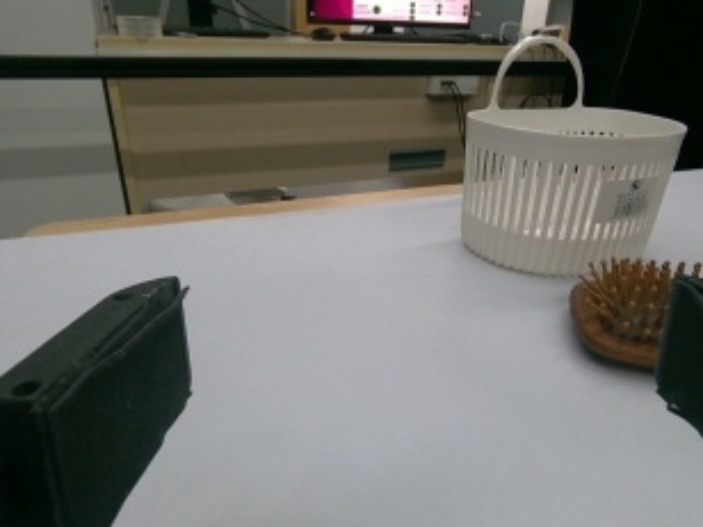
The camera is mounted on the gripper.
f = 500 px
Q: What distance separates the spot at pixel (213, 67) from the camera (mm)?
A: It's about 1060 millimetres away.
Q: Estimate the true distance between the spot at pixel (213, 67) and the spot at pixel (692, 103). In mm, please.
A: Just about 1350 millimetres.
Q: In this picture, how far from the camera is the spot at pixel (190, 475) (mm)?
A: It's 188 millimetres away.
Q: How far are the spot at pixel (115, 112) and the spot at pixel (254, 475) from each other (mm)?
A: Best guess: 1315 millimetres.
